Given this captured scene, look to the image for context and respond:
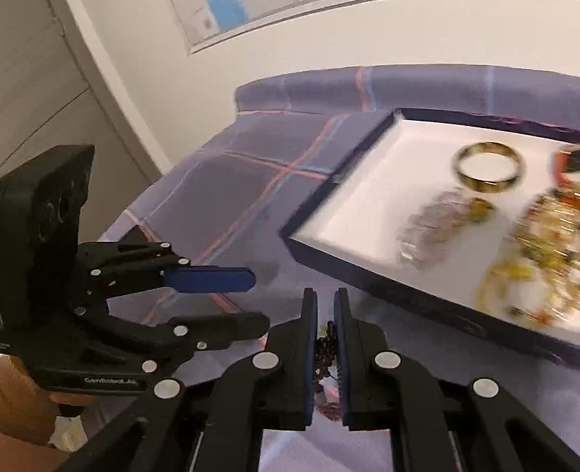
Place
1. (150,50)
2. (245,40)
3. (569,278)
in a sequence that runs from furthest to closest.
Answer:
(150,50) → (245,40) → (569,278)

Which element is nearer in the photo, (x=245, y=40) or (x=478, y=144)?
(x=478, y=144)

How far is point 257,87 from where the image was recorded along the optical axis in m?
0.549

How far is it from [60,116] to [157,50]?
68.5cm

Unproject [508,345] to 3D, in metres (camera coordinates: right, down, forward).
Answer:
(0.113, 0.060, 0.132)

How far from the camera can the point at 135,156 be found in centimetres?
134.9

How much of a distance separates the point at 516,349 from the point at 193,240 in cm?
30.0

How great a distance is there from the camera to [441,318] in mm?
159

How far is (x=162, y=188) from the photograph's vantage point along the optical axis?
45.4cm

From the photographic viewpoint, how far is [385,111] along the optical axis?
38.8 cm

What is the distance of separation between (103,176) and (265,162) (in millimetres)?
1250

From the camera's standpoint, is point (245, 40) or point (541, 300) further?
point (245, 40)

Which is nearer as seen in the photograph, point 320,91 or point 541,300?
point 541,300

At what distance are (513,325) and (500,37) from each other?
0.997ft

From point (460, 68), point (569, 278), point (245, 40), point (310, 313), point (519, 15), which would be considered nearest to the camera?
point (310, 313)

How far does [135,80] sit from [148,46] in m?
0.305

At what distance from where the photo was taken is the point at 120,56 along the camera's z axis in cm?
98.0

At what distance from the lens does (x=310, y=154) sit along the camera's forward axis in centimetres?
34.9

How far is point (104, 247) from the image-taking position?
0.681 ft

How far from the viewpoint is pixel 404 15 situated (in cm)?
29.5

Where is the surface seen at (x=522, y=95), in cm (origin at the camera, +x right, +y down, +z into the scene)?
(24.0, -14.5, 24.3)

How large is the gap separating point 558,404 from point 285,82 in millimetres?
548

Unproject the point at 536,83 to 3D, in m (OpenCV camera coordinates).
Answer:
(0.251, -0.155, 0.226)
